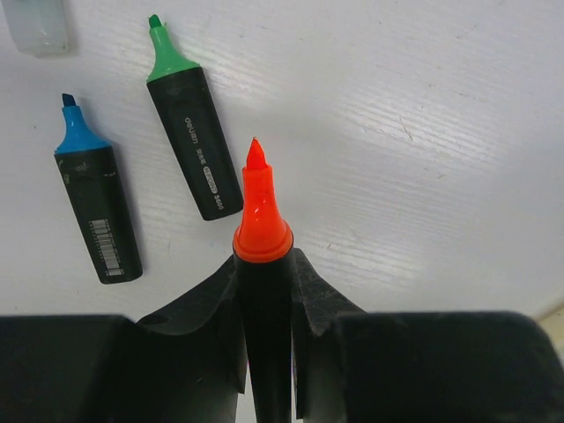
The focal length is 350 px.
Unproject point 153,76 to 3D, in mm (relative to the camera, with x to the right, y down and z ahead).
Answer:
(-60, -64, 157)

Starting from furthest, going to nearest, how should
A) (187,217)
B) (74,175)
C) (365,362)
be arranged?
(187,217) > (74,175) > (365,362)

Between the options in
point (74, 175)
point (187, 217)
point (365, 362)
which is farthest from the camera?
point (187, 217)

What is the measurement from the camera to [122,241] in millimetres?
182

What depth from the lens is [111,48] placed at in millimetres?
165

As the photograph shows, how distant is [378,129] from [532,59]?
0.086m

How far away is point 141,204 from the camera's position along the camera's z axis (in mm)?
187

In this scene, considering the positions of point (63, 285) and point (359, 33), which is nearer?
point (359, 33)

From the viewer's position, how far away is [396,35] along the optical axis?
0.170m

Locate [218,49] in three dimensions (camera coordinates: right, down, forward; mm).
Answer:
(-33, -82, 168)

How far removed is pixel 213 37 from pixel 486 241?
0.188m

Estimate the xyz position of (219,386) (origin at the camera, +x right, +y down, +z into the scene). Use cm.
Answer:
(-1.5, 3.9, 7.8)

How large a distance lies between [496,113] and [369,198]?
0.080 metres

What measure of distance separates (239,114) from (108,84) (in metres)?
0.066

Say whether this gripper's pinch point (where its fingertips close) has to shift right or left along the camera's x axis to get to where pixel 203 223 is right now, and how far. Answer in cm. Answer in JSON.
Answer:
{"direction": "left", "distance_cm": 3.9}

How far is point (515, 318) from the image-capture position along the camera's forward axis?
0.034 meters

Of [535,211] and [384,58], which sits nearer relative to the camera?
[384,58]

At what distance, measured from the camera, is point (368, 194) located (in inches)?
7.54

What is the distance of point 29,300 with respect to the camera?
0.655 ft

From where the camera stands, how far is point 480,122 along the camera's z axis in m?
0.183

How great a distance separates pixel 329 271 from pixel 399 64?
0.118 m

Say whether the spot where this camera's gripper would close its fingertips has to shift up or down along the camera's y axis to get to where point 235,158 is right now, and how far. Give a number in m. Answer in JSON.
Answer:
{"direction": "up", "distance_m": 0.047}

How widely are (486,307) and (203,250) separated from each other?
179mm

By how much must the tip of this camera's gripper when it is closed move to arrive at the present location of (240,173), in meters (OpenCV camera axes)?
(-0.018, -0.039, 0.035)

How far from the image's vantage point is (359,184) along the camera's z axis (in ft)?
0.622

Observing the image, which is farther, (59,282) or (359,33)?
(59,282)

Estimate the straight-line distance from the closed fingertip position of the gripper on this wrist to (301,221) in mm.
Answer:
49
